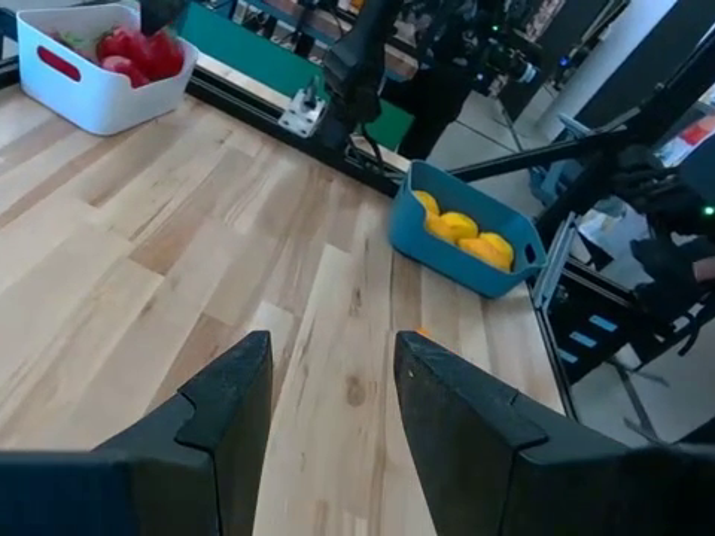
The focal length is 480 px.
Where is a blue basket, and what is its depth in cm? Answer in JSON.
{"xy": [498, 221], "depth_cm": 70.9}
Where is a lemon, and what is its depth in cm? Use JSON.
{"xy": [462, 225], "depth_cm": 64.9}
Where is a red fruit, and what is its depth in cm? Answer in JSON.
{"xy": [121, 61], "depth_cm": 58.1}
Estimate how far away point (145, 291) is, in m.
0.41
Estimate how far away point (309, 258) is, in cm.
54.4
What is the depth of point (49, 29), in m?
0.55
